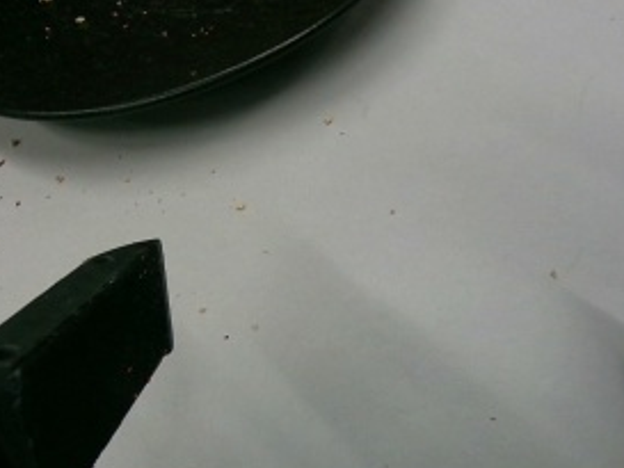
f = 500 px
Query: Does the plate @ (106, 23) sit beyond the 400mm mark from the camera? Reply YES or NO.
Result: NO
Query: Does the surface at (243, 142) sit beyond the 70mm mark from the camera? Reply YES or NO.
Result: YES
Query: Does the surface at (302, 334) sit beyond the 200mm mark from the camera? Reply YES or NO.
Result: NO
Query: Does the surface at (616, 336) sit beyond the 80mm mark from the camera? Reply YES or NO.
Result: YES
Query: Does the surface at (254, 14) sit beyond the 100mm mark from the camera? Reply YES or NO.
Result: YES
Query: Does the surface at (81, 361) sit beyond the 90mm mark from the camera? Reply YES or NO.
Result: NO
